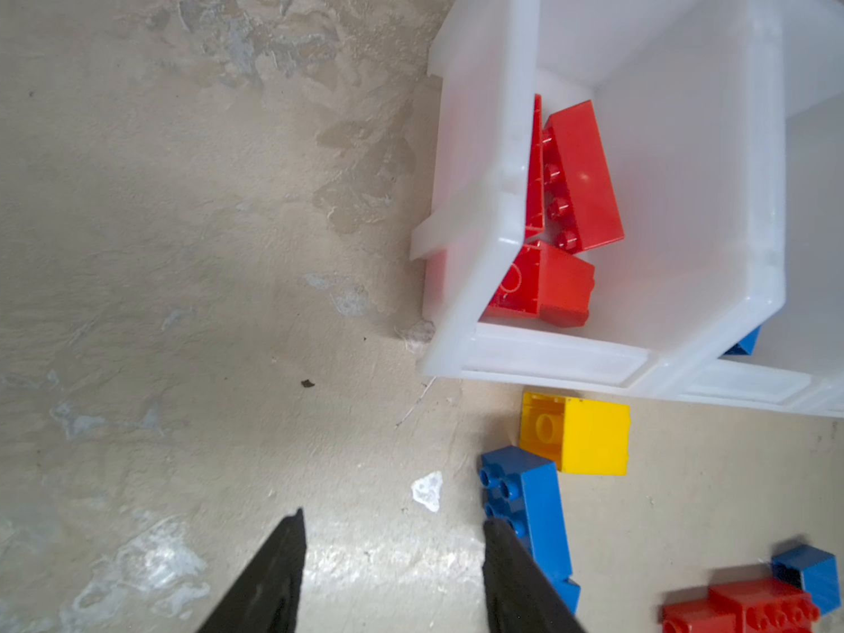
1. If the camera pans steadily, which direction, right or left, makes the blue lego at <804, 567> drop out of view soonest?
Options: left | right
left
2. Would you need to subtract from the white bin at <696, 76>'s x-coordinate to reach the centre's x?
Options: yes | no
yes
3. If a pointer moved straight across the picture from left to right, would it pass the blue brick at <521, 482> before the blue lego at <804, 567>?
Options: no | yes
yes
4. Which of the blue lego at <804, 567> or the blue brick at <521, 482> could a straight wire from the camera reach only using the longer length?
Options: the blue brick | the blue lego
the blue lego
